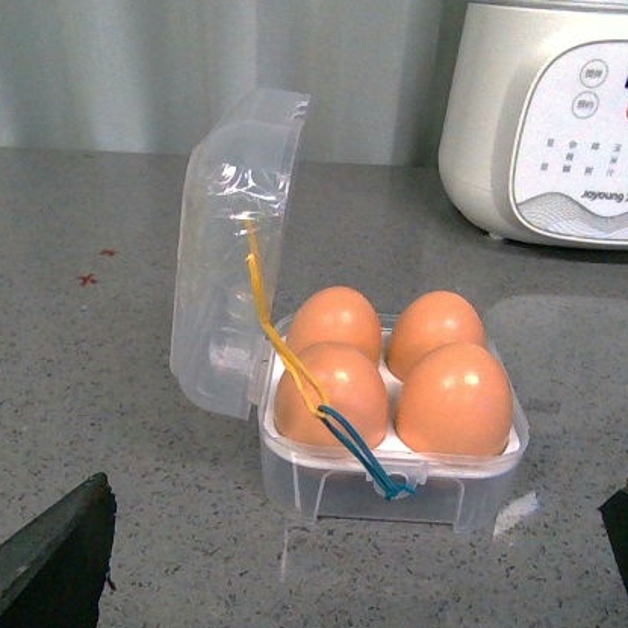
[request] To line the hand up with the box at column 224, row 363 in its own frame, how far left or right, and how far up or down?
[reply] left: 1.4 inches and down: 1.1 inches
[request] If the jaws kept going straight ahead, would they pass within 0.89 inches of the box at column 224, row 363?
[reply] nope
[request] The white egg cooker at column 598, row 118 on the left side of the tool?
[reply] nope
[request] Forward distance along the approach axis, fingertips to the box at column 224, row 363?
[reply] 3.8 inches
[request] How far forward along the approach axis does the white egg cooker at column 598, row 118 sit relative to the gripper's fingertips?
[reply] 14.0 inches
